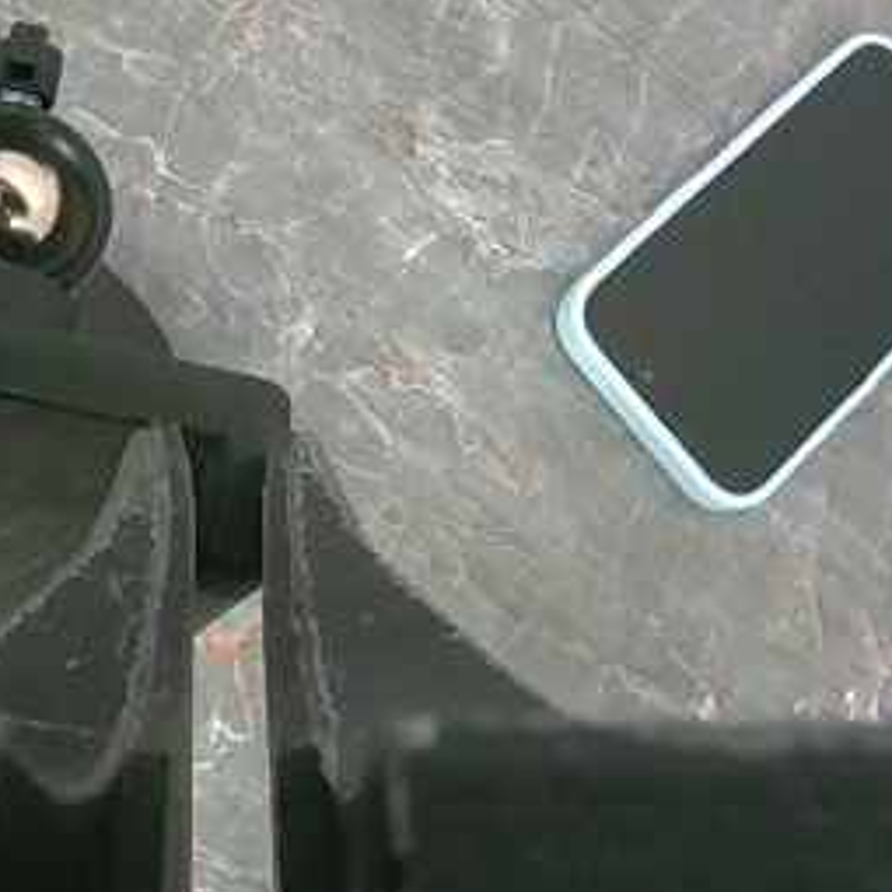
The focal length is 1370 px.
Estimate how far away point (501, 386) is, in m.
0.366
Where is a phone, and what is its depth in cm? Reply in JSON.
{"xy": [739, 323], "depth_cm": 37.4}
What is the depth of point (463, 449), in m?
0.358
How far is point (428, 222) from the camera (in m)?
0.376
